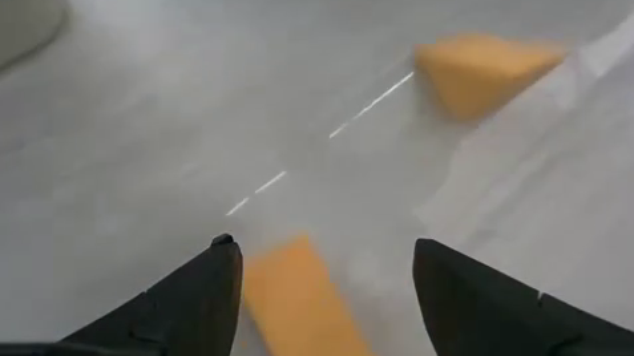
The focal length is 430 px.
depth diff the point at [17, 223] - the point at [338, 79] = -2 inches.
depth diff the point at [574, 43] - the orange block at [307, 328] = 4 inches.
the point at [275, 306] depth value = 6 inches.
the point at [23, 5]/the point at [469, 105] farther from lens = The point at [469, 105].
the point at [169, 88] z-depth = 7 inches.
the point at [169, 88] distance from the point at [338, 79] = 3 inches.
